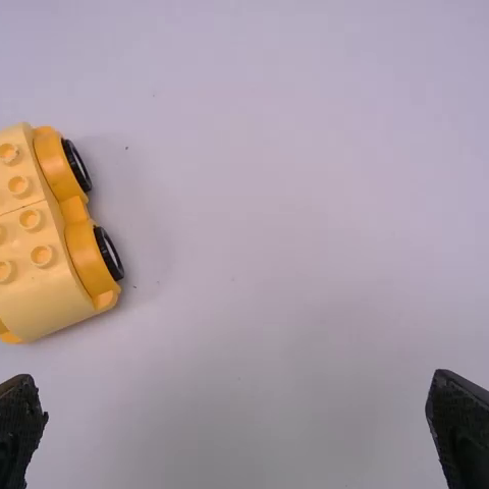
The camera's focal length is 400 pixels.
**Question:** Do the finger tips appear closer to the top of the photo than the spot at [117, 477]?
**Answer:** yes

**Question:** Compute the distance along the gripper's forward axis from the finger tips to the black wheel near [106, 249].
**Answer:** 0.081m

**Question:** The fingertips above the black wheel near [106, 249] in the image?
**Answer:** no

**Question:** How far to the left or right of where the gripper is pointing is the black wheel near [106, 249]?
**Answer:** left by 0.054m

